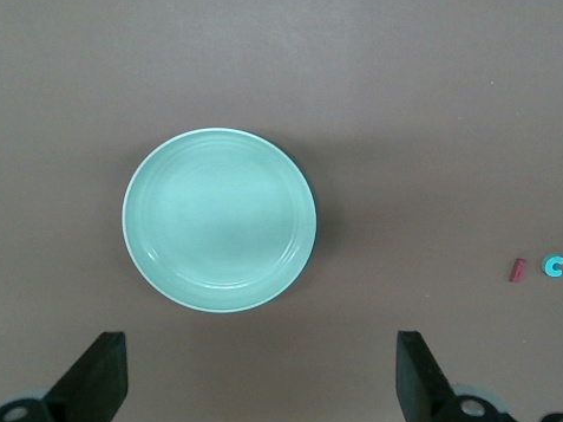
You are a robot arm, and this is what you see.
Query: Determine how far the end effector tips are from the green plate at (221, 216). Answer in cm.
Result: approx. 33.1 cm
